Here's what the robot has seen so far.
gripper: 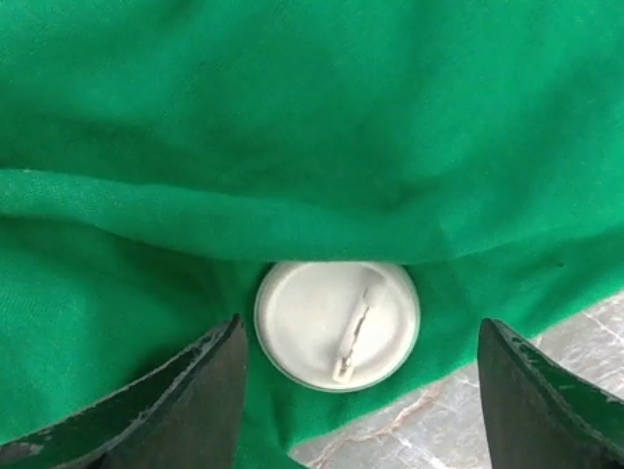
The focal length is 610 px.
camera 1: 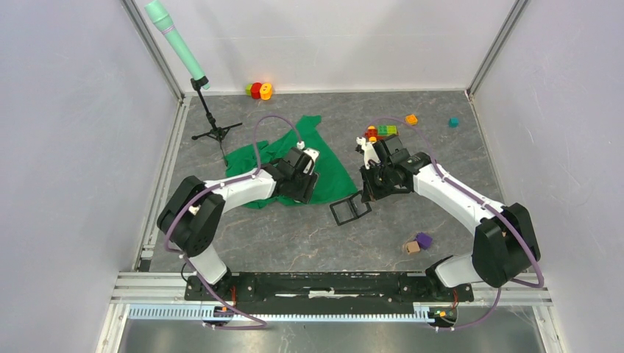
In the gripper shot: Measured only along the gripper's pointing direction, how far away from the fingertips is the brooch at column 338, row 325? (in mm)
6 mm.
